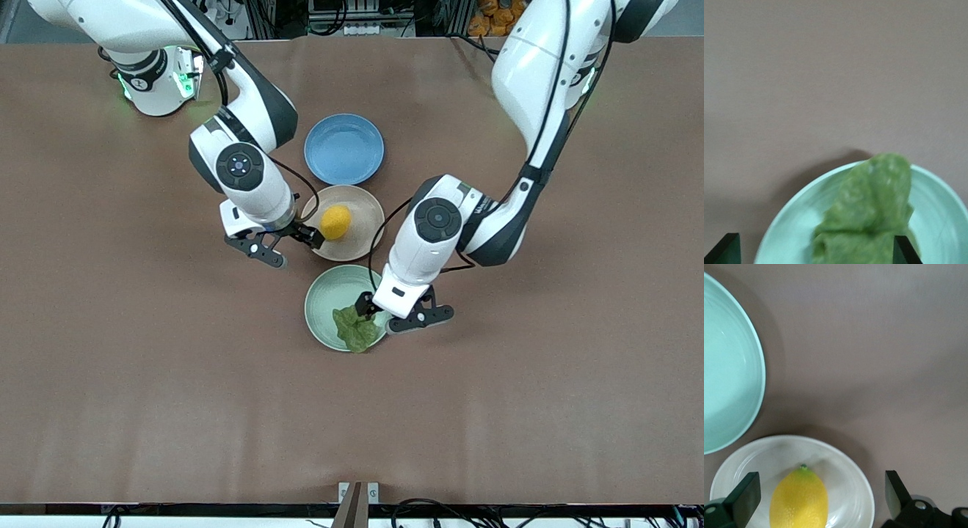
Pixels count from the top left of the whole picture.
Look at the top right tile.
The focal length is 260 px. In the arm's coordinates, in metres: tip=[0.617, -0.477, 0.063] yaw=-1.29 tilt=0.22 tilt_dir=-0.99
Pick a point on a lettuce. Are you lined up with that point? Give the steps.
Lettuce: at (869, 213)
Where the gripper would land: (808, 224)
Offset right in the image ≈ 0.043 m
Offset up in the image ≈ 0.013 m
Image right, in the arm's axes = (cos(yaw), sin(yaw)) = (cos(-1.29), sin(-1.29)) = (0.277, -0.961)
Image up, in the arm's axes = (-sin(yaw), cos(yaw)) = (0.961, 0.277)
Move = offset right · image right + offset up · image up = 0.043 · (0.277, -0.961) + 0.013 · (0.961, 0.277) = (0.024, -0.038) m
Goal = tip + move = (0.617, -0.477) + (0.024, -0.038) = (0.641, -0.515) m
Distance to move = √(0.024² + (-0.038)²) = 0.045 m
Lined up (within 0.02 m)? 0.045 ≥ 0.02, so no
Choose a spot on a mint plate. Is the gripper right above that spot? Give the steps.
Mint plate: at (946, 213)
Where the gripper would land: (808, 224)
Offset right in the image ≈ 0.115 m
Offset up in the image ≈ 0.005 m
Image right, in the arm's axes = (cos(yaw), sin(yaw)) = (cos(-1.29), sin(-1.29)) = (0.277, -0.961)
Image up, in the arm's axes = (-sin(yaw), cos(yaw)) = (0.961, 0.277)
Move = offset right · image right + offset up · image up = 0.115 · (0.277, -0.961) + 0.005 · (0.961, 0.277) = (0.037, -0.109) m
Goal = tip + move = (0.617, -0.477) + (0.037, -0.109) = (0.654, -0.586) m
Distance to move = √(0.037² + (-0.109)²) = 0.115 m
Lined up (within 0.02 m)? 0.115 ≥ 0.02, so no
